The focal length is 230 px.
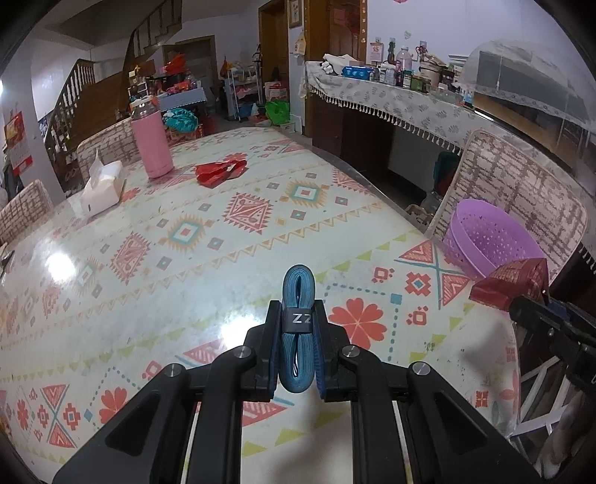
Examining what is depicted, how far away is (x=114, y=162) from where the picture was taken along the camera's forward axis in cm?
39.2

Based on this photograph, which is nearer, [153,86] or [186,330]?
[186,330]

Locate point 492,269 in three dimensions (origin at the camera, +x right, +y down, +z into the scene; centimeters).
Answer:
(23.5, 2.6, 19.9)

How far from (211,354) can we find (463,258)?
12.21 inches

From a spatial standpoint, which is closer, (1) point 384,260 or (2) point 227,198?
(1) point 384,260

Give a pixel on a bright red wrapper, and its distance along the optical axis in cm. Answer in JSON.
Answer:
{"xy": [220, 171], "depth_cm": 38.2}

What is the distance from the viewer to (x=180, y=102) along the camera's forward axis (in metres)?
2.063

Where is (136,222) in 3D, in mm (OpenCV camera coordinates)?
(-266, -42, 311)

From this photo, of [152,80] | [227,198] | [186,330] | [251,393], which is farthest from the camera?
[152,80]

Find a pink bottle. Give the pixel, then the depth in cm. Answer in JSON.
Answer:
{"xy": [151, 145], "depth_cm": 37.1}

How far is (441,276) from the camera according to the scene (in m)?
0.226

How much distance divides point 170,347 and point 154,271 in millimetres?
107

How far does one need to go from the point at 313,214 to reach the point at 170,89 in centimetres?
303.6

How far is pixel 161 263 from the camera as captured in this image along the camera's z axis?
249 mm

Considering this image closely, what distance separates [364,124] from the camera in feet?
4.474

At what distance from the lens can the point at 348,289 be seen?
0.220 metres

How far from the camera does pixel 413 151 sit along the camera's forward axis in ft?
4.818

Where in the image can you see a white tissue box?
[102, 188]

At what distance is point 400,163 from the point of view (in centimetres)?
163.1

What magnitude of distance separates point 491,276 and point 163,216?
40.8 cm
